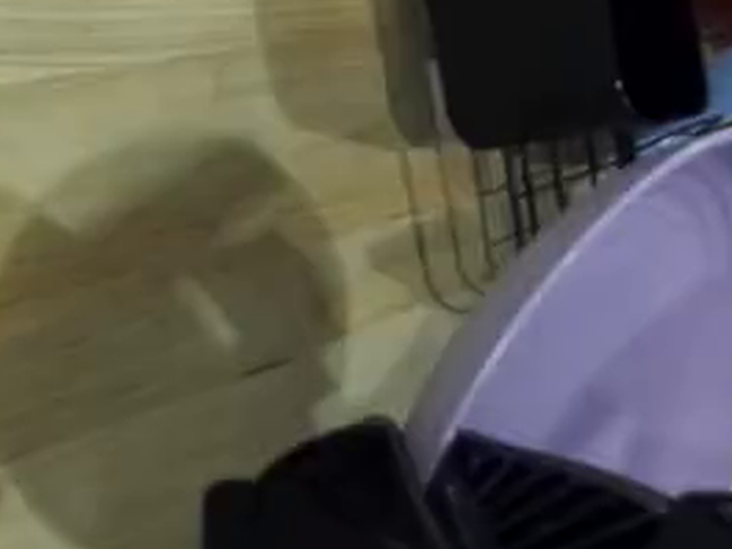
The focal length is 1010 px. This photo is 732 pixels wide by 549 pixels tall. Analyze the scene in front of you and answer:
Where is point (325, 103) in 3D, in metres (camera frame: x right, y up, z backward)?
(-0.020, 0.079, -0.480)

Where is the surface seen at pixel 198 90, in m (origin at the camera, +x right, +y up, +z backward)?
(-0.071, 0.078, -0.430)

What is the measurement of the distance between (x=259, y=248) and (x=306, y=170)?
46 millimetres

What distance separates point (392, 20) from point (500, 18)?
0.084m

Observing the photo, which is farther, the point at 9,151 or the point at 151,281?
the point at 151,281

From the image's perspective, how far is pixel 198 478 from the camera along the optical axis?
42.3 centimetres

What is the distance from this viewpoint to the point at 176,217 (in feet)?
1.376

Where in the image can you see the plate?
(661, 334)

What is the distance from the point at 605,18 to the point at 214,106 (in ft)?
0.509

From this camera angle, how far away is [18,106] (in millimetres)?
371

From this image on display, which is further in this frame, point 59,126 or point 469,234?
point 469,234

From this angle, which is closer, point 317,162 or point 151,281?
point 151,281

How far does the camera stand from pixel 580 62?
1.367 ft

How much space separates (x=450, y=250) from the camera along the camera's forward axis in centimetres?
53.8

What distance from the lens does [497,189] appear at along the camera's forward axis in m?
0.566

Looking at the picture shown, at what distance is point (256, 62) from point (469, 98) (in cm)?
9.6

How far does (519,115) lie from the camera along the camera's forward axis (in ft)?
1.482

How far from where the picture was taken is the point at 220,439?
43.2 centimetres
